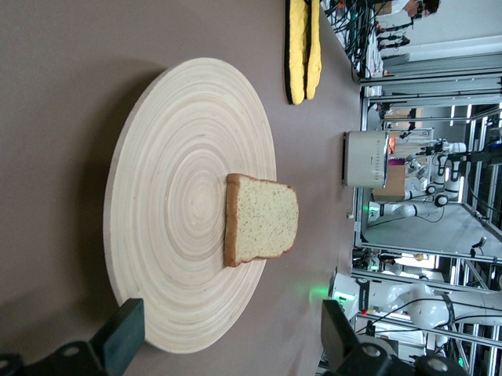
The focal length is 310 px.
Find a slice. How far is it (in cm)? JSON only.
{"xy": [260, 220], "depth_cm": 41.2}
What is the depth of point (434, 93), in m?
2.123
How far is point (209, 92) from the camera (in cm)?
31.3
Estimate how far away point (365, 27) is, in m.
1.362
